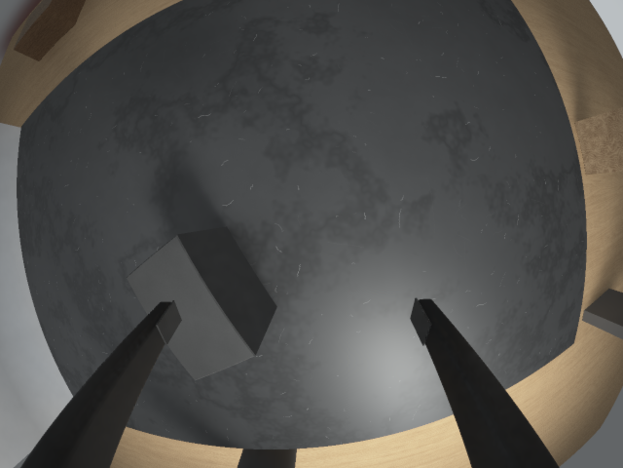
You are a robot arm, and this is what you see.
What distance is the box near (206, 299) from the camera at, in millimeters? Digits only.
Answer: 132
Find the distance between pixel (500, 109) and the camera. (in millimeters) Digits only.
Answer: 196
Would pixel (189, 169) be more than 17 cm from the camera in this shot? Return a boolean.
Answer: True
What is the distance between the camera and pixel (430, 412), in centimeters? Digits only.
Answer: 22.8
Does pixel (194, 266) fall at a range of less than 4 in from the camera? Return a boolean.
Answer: False
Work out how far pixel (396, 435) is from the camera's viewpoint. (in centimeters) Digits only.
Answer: 91.5
